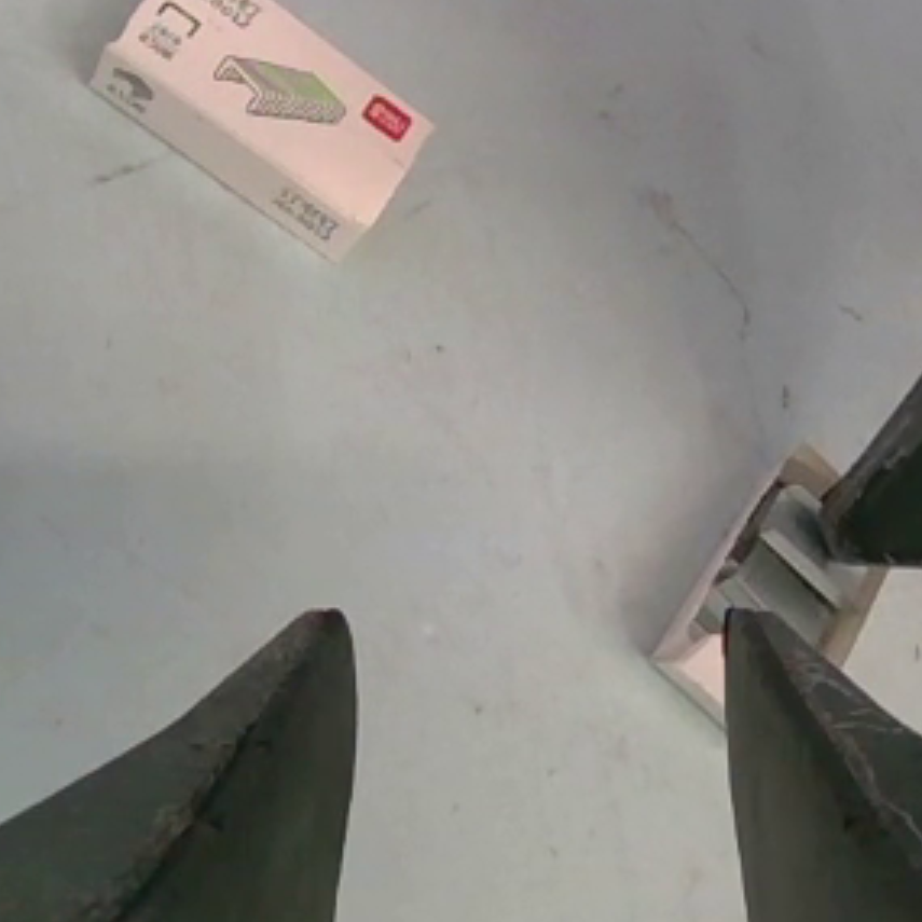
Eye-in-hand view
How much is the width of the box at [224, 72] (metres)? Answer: Around 0.032 m, I'd say.
